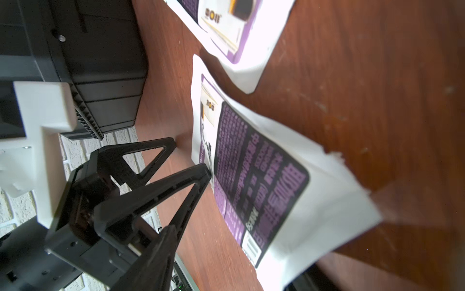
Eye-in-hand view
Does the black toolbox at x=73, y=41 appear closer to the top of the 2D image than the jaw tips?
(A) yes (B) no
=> A
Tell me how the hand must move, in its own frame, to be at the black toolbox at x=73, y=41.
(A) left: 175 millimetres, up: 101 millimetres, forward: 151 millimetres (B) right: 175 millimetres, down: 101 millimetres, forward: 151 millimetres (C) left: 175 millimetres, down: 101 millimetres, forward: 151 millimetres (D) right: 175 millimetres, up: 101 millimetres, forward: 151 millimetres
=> A
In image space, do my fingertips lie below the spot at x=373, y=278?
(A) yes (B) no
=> B
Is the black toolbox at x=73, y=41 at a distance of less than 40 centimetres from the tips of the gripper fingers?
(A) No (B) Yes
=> B
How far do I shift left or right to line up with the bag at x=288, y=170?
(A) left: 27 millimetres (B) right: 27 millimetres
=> B
